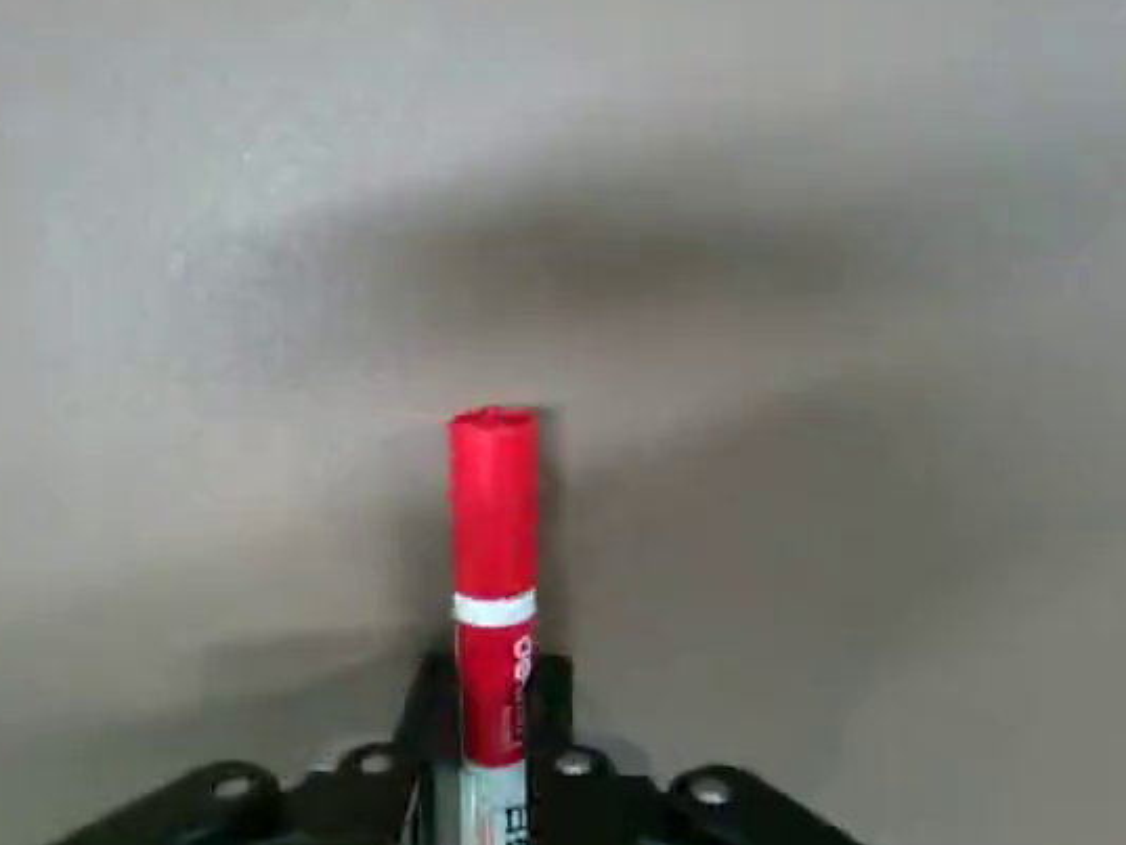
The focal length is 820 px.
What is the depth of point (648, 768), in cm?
16.5
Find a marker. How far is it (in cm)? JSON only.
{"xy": [493, 443], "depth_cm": 13.1}
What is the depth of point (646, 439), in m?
0.151
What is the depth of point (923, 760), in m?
0.165
